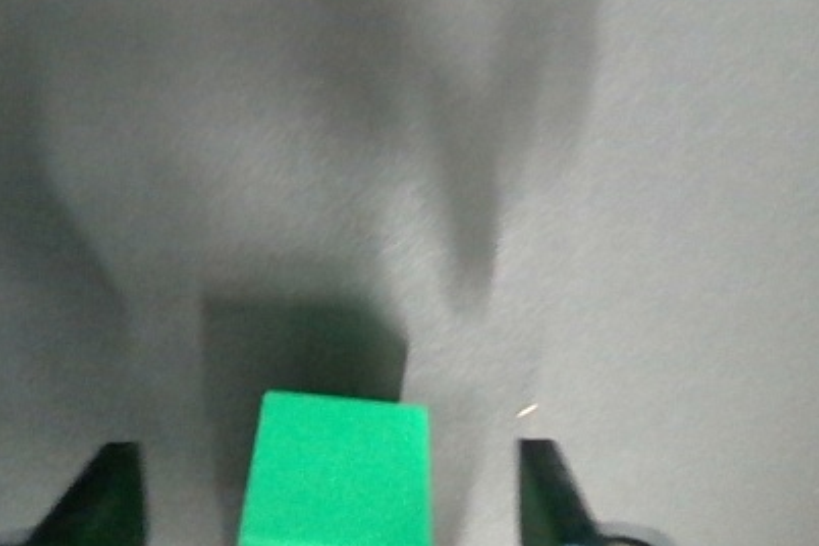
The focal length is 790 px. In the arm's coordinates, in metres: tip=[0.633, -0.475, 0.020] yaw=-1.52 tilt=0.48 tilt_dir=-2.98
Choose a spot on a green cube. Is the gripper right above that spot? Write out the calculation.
Green cube: at (337, 544)
Where the gripper would land: (331, 504)
Offset right in the picture ≈ 0.002 m
Offset up in the picture ≈ 0.019 m (measured in the arm's xy plane; from this camera angle, the point appears below the landing spot)
Picture right, in the arm's axes = (cos(yaw), sin(yaw)) = (cos(-1.52), sin(-1.52)) = (0.051, -0.999)
Picture up, in the arm's axes = (-sin(yaw), cos(yaw)) = (0.999, 0.051)
Move = offset right * picture right + offset up * picture up = 0.002 * (0.051, -0.999) + 0.019 * (0.999, 0.051) = (0.019, -0.001) m
New position = tip + move = (0.633, -0.475) + (0.019, -0.001) = (0.652, -0.476) m
Distance to move = sqrt(0.019^2 + (-0.001)^2) = 0.019 m
Lined up (within 0.02 m)? 0.019 < 0.02, so yes
